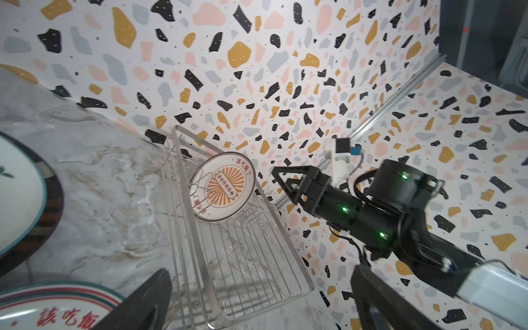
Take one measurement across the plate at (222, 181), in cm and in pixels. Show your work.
True size: about 13.9 cm
Opposite edges: (209, 158), (235, 213)
Apparent size = sqrt((235 - 209)^2 + (213 - 158)^2) = 61 px
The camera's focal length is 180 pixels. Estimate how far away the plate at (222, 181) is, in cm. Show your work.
Distance = focal length * true size / apparent size = 180 * 13.9 / 61 = 41.0 cm
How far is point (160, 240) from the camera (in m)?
0.338
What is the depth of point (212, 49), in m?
0.457
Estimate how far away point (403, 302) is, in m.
0.068
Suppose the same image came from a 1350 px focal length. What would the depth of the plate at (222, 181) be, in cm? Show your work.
Distance = focal length * true size / apparent size = 1350 * 13.9 / 61 = 307.6 cm
